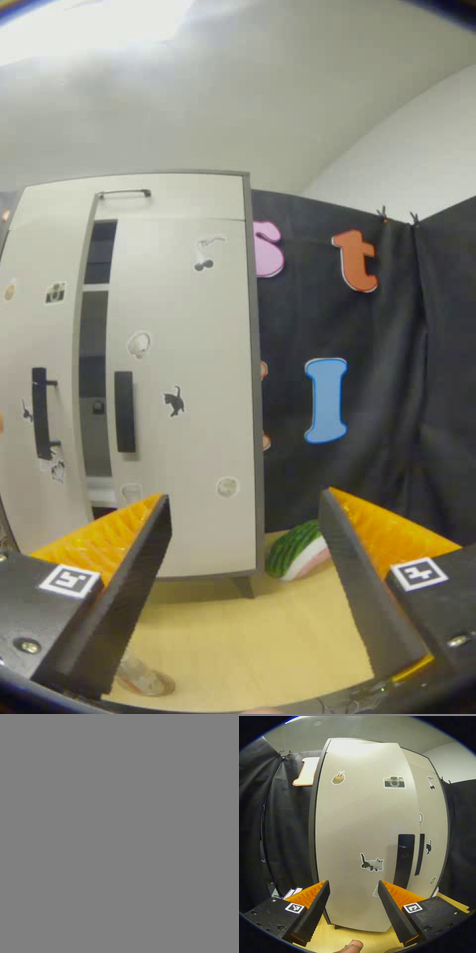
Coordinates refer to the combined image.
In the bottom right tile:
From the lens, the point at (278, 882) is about 490mm away.
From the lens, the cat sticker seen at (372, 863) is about 245mm away.
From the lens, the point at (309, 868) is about 590mm away.
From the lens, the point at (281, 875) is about 506mm away.
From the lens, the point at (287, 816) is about 527mm away.
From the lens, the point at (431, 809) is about 280mm away.
